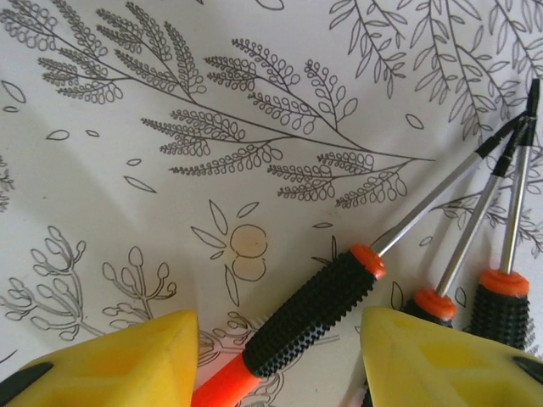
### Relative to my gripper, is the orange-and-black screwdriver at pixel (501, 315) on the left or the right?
right

